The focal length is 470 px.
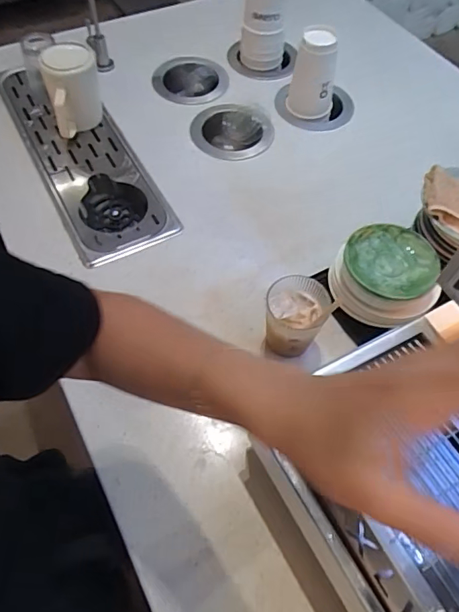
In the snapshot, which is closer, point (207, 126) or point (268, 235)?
point (268, 235)

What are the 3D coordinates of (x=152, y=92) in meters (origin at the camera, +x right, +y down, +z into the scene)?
(-0.148, -0.412, 0.911)

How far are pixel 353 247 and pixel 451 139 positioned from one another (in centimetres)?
40.4

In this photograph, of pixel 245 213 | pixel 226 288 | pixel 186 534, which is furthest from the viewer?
pixel 245 213

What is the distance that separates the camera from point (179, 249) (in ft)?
2.323

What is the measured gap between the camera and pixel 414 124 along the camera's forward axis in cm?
89.4

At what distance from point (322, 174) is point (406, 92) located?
265mm

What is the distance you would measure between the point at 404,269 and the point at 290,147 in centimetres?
36.6

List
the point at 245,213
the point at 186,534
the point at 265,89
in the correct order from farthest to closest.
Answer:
the point at 265,89 → the point at 245,213 → the point at 186,534

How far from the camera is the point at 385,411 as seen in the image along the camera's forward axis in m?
0.185

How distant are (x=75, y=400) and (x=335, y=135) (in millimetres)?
665

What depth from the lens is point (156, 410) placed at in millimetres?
585

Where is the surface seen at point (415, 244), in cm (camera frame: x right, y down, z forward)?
(24.5, -8.1, 62.2)

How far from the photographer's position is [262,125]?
871mm

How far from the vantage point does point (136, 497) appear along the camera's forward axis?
0.530 meters

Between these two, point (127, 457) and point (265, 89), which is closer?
point (127, 457)

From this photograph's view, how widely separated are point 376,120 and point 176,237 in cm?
47.7

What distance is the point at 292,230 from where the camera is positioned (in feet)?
2.487

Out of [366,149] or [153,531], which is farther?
[366,149]

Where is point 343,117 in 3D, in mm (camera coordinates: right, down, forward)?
(219, -362, 906)

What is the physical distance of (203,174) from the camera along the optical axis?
823 mm

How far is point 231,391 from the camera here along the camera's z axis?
252 millimetres

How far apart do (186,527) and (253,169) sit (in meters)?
0.579
